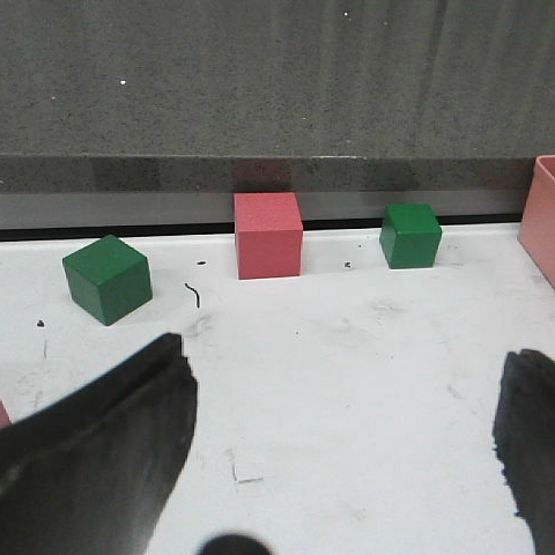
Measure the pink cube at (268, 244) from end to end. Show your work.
Actual span ≈ 8.2 cm
Opposite edges: (267, 194), (269, 277)
Span in the image = √((269 − 267)² + (277 − 194)²) = 83 px
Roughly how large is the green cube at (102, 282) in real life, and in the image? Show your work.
Actual span ≈ 7.1 cm
Opposite edges: (73, 298), (146, 260)
Span in the image = √((146 − 73)² + (298 − 260)²) = 82 px
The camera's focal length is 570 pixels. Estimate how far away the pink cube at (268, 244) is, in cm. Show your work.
Distance from the camera = focal length × actual span / span in the image = 570 × 8.2 / 83 = 56.3 cm
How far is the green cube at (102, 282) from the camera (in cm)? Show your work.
Distance from the camera = focal length × actual span / span in the image = 570 × 7.1 / 82 = 49.4 cm
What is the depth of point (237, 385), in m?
0.458
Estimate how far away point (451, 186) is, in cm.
62.4
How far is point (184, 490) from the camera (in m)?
0.388
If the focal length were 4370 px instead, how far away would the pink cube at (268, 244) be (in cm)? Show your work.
Distance from the camera = focal length × actual span / span in the image = 4370 × 8.2 / 83 = 431.7 cm
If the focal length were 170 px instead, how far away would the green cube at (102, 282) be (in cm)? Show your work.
Distance from the camera = focal length × actual span / span in the image = 170 × 7.1 / 82 = 14.7 cm
